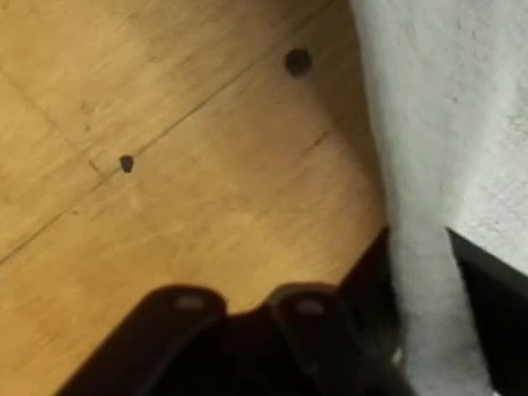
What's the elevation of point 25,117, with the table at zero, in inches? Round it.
0
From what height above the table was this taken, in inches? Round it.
10
